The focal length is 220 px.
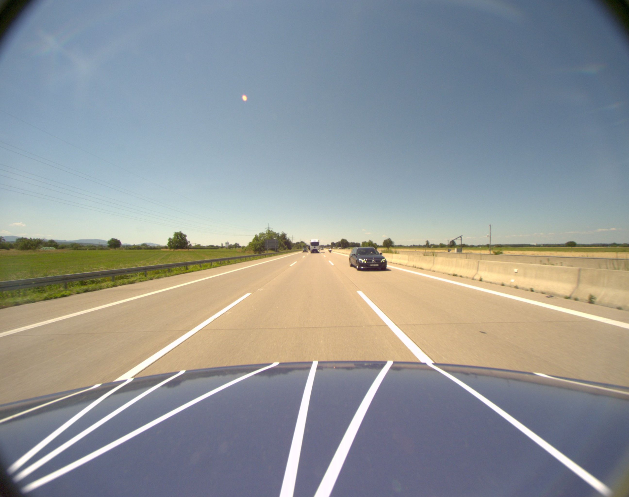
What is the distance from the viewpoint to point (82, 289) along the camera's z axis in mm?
10408

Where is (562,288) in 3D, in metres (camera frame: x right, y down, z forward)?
(6.73, 1.03, 6.02)

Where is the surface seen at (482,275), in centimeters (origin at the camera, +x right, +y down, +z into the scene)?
(676, 100, 898)

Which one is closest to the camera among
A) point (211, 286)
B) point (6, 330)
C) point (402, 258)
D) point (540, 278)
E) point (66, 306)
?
point (6, 330)

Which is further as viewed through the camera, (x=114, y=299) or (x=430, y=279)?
(x=430, y=279)

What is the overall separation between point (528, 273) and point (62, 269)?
4484cm

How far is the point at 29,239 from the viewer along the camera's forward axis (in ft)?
261

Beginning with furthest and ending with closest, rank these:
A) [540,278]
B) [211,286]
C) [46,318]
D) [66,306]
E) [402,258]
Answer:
1. [402,258]
2. [211,286]
3. [66,306]
4. [540,278]
5. [46,318]

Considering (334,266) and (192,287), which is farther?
(334,266)

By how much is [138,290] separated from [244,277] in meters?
4.88

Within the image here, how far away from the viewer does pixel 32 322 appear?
219 inches

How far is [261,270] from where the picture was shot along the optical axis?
17.1 meters

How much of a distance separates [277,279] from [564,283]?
1058 centimetres

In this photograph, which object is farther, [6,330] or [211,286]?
[211,286]

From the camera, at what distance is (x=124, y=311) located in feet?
20.6

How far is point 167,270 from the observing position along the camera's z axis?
14578mm

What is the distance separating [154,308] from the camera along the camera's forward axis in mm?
6607

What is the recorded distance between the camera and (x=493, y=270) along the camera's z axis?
27.6ft

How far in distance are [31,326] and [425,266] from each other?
1590 cm

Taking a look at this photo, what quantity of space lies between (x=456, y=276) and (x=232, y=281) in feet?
36.3

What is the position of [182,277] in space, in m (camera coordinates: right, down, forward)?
(-8.37, 1.67, 13.90)

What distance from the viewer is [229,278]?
12.7 meters

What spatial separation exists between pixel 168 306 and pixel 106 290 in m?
5.58
